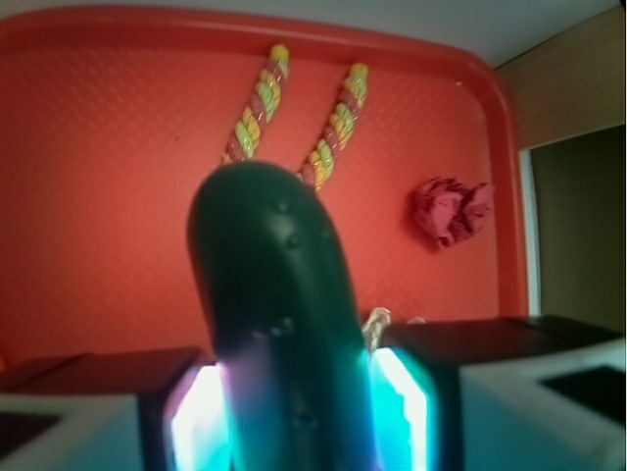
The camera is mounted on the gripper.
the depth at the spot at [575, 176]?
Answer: 240mm, roughly.
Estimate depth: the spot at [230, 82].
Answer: Approximately 188mm.
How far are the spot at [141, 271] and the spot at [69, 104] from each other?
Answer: Straight line: 99mm.
